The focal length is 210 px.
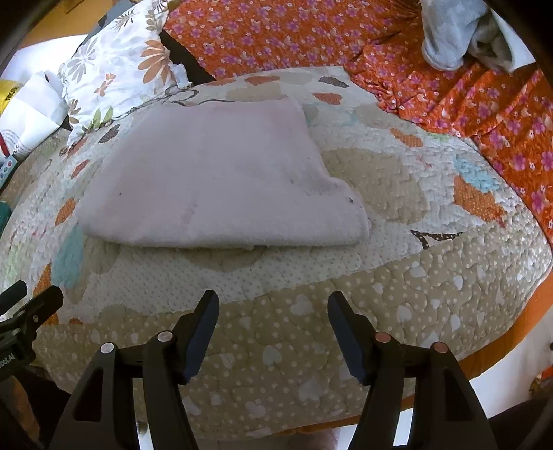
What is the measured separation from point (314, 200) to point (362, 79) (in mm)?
446

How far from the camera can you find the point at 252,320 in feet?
0.427

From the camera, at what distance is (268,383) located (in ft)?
0.357

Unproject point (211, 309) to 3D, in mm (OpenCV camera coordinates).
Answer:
(-31, 36, 101)

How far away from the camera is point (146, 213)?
16.0 centimetres

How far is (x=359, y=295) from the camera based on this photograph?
13.3 centimetres

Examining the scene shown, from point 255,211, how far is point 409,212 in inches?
5.45

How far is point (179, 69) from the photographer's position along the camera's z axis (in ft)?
1.339

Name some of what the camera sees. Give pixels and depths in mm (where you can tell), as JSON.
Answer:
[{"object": "folded pale pink cloth", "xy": [214, 180], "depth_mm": 179}, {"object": "orange flowered bedspread", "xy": [277, 35]}]

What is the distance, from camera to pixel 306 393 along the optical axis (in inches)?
4.07

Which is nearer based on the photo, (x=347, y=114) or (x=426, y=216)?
(x=426, y=216)

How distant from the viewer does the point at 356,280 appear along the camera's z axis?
0.139 metres

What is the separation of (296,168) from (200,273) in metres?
0.120

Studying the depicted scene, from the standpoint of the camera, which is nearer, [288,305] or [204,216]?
[288,305]

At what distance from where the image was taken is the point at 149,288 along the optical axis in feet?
0.467

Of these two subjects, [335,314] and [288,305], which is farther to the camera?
[288,305]

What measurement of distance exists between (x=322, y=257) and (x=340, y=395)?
0.320 ft

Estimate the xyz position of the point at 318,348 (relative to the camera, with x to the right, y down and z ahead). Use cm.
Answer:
(2.8, 6.9, 11.8)
